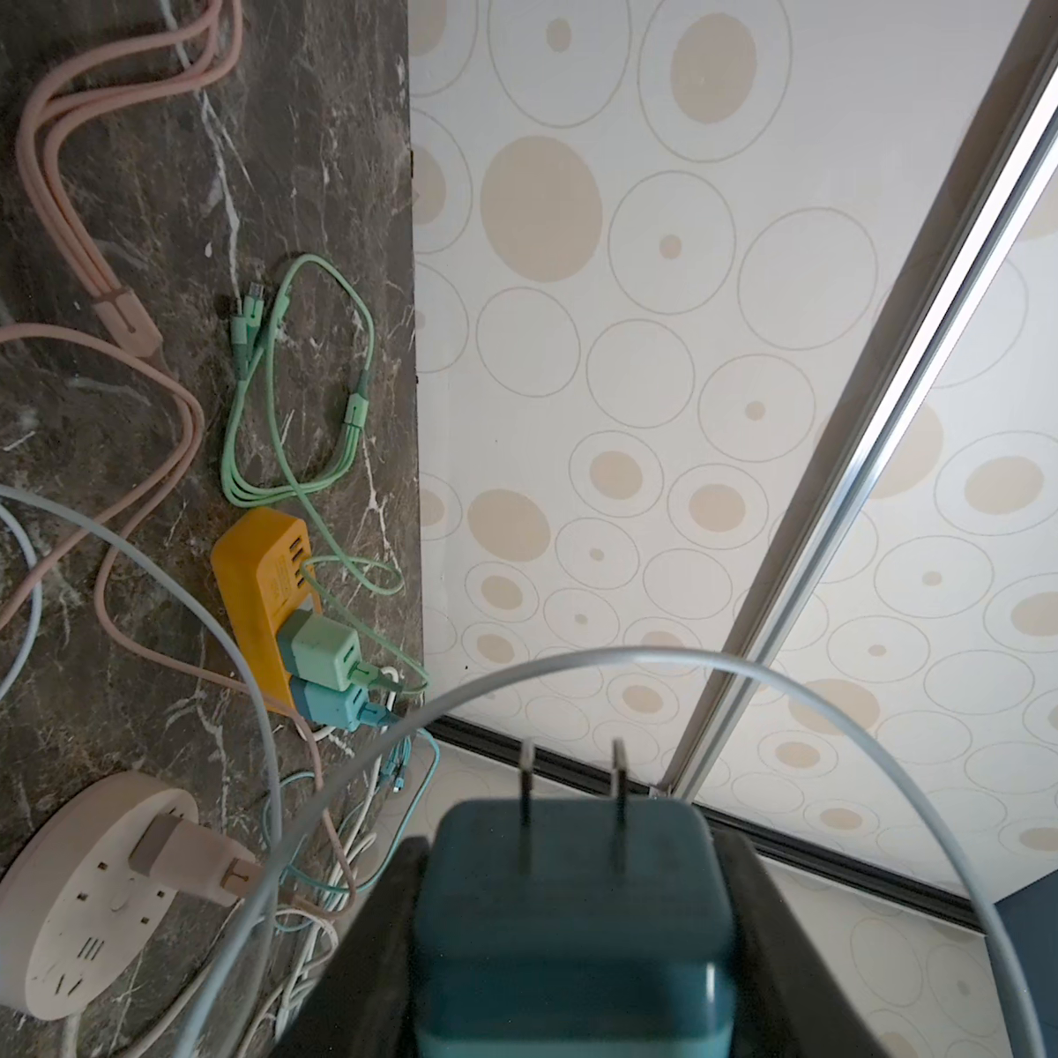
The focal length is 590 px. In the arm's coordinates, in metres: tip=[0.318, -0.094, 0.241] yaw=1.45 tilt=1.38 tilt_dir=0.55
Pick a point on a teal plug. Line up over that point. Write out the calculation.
Teal plug: at (575, 915)
Spot straight below the gripper: left of the image
Error right in the image ≈ 0.004 m
Error up in the image ≈ 0.028 m
Image right, in the arm's axes = (cos(yaw), sin(yaw)) = (cos(1.45), sin(1.45)) = (0.121, 0.993)
Image up, in the arm's axes = (-sin(yaw), cos(yaw)) = (-0.993, 0.121)
Move = error right × image right + error up × image up = 0.004 × (0.121, 0.993) + 0.028 × (-0.993, 0.121) = (-0.027, 0.007) m
New position = tip + move = (0.318, -0.094) + (-0.027, 0.007) = (0.291, -0.087) m
Length of the move = √((-0.027)² + 0.007²) = 0.028 m
Lined up before moving (within 0.02 m)? 0.028 ≥ 0.02, so no
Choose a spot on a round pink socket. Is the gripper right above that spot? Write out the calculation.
Round pink socket: at (94, 906)
Spot straight below the gripper: left of the image
Error right in the image ≈ -0.134 m (as if seen from straight overhead; perspective puts the point's pixel right of the landing spot)
Error up in the image ≈ -0.216 m
Image right, in the arm's axes = (cos(yaw), sin(yaw)) = (cos(1.45), sin(1.45)) = (0.121, 0.993)
Image up, in the arm's axes = (-sin(yaw), cos(yaw)) = (-0.993, 0.121)
Move = error right × image right + error up × image up = -0.134 × (0.121, 0.993) + (-0.216) × (-0.993, 0.121) = (0.198, -0.159) m
New position = tip + move = (0.318, -0.094) + (0.198, -0.159) = (0.516, -0.253) m
Length of the move = √(0.198² + (-0.159)²) = 0.254 m
Lined up (within 0.02 m)? 0.254 ≥ 0.02, so no
